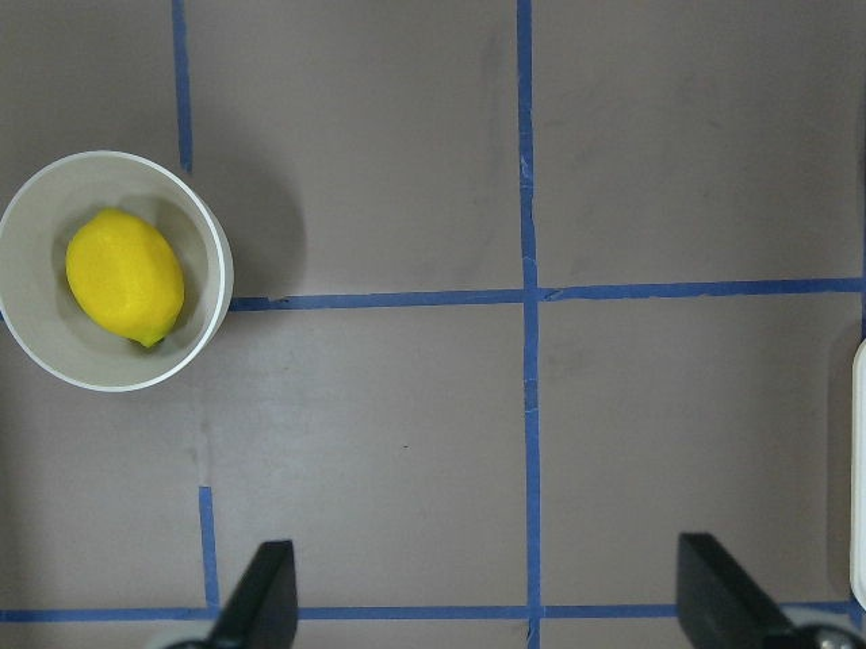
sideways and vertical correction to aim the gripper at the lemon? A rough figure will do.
left 21 cm, up 6 cm

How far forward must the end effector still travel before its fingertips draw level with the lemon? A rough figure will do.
25 cm

